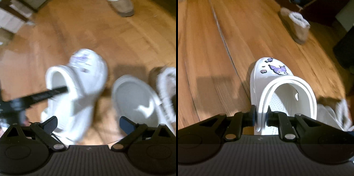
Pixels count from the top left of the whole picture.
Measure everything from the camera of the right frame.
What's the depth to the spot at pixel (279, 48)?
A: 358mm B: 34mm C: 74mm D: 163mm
A
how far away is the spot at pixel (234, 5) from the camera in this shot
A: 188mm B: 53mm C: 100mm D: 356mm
D
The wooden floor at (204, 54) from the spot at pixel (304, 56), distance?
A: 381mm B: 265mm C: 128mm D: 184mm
A
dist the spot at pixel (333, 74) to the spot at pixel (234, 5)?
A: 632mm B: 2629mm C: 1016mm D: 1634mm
A
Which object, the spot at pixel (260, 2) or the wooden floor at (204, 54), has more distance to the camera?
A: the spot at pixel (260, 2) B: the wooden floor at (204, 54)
A
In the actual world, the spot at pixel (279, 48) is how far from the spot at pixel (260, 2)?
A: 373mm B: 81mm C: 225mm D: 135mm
A
